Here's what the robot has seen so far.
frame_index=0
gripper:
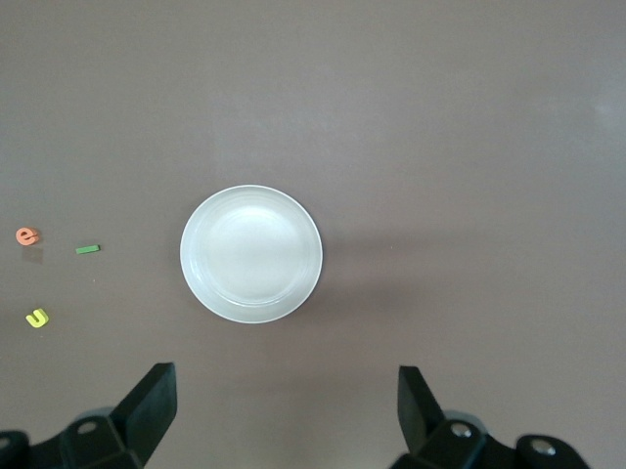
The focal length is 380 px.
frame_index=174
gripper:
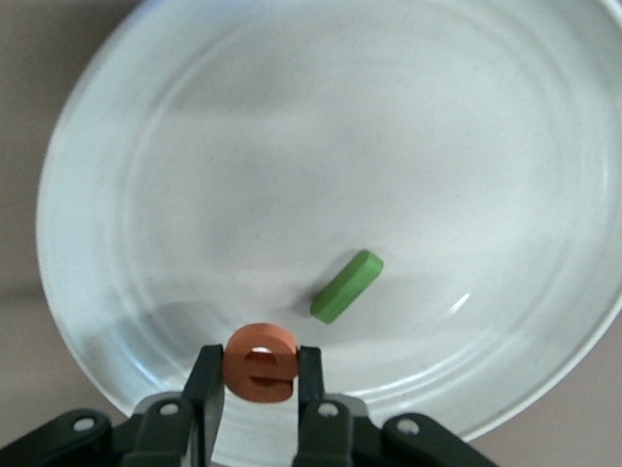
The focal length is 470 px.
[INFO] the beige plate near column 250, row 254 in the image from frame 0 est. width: 19.8 centimetres
